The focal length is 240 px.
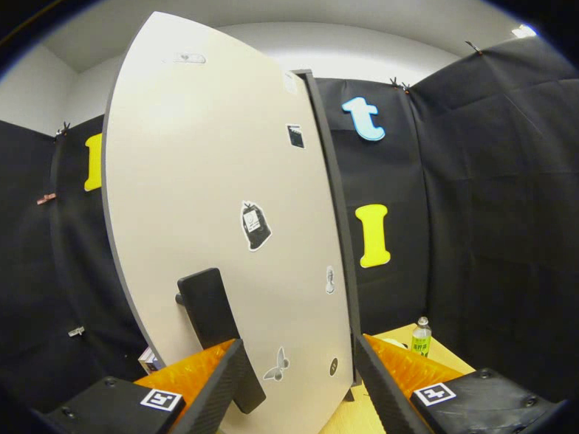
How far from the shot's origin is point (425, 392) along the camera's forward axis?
5.7 cm

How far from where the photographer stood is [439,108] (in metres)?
0.82

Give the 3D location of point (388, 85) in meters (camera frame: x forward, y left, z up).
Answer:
(1.007, -0.499, 0.796)

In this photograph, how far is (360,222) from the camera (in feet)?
3.19

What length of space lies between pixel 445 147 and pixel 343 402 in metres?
1.14

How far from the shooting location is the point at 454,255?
0.86 meters

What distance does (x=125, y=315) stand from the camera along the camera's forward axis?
83.1cm

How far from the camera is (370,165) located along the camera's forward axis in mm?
980

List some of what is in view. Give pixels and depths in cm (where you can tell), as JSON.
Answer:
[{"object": "dark cabinet side panel", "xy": [335, 207], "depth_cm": 41.6}, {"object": "shoe cabinet door", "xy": [217, 186]}, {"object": "small green-labelled water bottle", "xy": [422, 336]}, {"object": "black cloth wall", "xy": [520, 222]}]

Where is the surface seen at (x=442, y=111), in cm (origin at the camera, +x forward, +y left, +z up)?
(81.6, -65.7, 55.8)

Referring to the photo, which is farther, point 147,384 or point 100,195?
point 100,195

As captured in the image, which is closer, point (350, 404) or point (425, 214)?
point (350, 404)

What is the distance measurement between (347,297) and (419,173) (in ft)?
2.81

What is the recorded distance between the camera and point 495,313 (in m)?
0.63

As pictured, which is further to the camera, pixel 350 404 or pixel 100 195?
pixel 100 195

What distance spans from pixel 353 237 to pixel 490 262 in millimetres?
595

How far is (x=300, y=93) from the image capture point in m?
0.39

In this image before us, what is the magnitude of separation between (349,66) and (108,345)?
2010 mm
